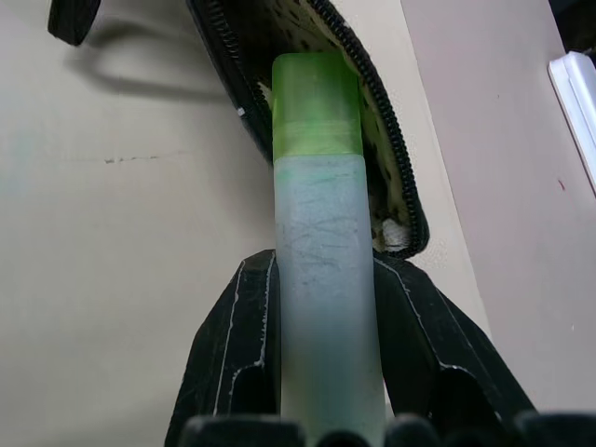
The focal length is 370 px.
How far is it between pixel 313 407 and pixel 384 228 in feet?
0.184

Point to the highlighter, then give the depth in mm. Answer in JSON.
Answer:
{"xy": [316, 242], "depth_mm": 88}

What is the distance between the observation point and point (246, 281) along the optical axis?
0.077 m

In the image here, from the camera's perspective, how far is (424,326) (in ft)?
0.213

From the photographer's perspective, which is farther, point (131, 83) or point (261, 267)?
point (131, 83)

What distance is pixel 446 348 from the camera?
62 millimetres

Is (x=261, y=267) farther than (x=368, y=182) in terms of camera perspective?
No

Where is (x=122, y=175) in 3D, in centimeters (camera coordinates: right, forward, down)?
(-6.8, 14.7, -1.9)

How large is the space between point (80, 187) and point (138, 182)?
0.021 meters

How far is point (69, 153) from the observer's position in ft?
0.456

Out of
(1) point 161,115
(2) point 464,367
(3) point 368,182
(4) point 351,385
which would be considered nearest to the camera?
(2) point 464,367

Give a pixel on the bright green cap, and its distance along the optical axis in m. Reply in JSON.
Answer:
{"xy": [314, 103], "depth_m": 0.095}

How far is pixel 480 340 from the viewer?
0.211ft

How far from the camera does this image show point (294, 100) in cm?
9.6

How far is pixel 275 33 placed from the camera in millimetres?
102

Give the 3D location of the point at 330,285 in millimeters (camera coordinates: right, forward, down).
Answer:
(9, 86, 14)

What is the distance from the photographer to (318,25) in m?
0.089

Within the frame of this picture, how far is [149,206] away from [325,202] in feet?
0.290
